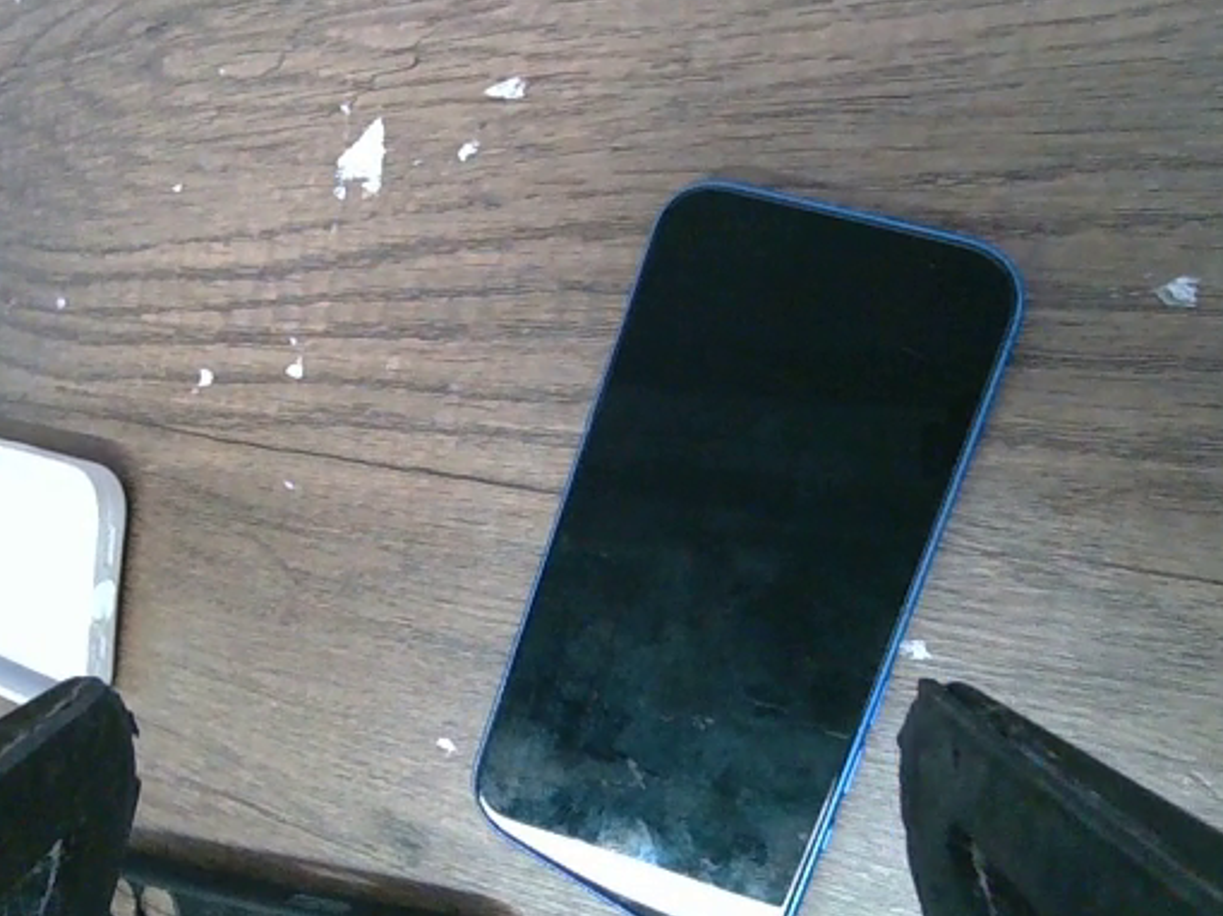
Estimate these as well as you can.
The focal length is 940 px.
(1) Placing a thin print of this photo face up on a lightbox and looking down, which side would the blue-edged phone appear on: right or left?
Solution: Right
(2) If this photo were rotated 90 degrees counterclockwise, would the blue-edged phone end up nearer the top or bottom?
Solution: Top
